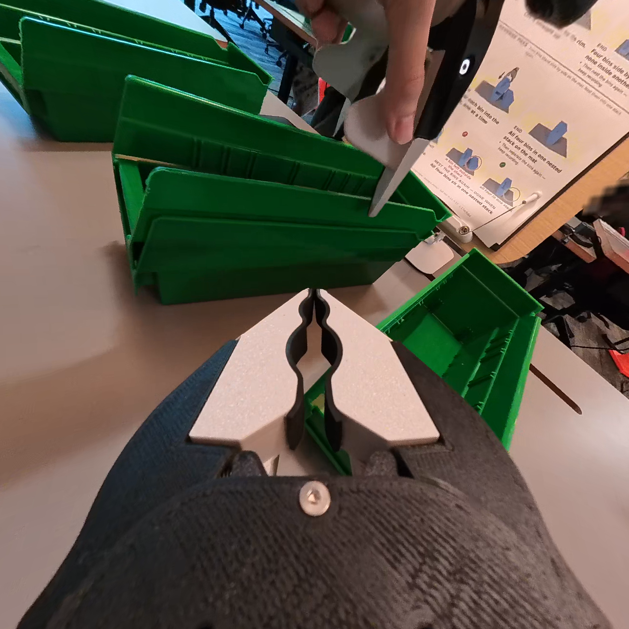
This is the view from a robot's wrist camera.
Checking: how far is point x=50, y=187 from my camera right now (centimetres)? Roughly 25.2 cm from the viewpoint.
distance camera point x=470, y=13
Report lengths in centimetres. 13.2 cm from the camera.
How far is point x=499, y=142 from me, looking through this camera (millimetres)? Close to 338 mm.
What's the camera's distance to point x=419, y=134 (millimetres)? Maybe 169 mm.
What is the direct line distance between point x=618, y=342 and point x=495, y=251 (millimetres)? Somewhere around 3632 mm.
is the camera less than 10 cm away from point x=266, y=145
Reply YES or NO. NO
